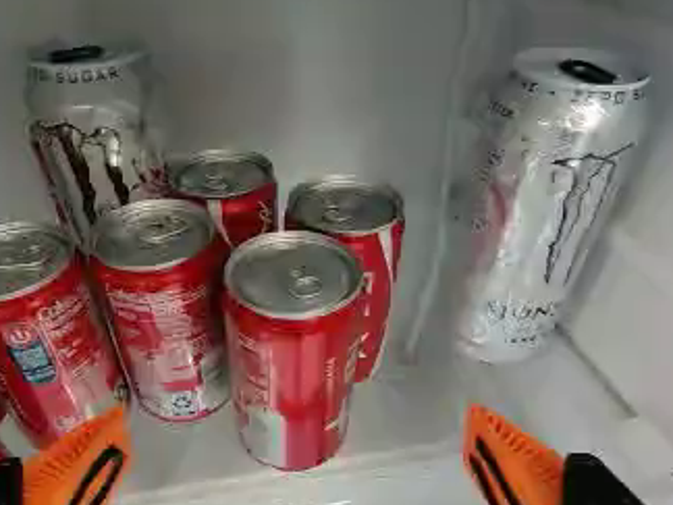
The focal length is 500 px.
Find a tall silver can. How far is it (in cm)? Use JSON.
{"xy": [559, 142], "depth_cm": 20.1}
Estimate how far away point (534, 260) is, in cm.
23.6
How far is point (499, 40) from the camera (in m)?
0.320
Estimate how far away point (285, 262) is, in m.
0.198
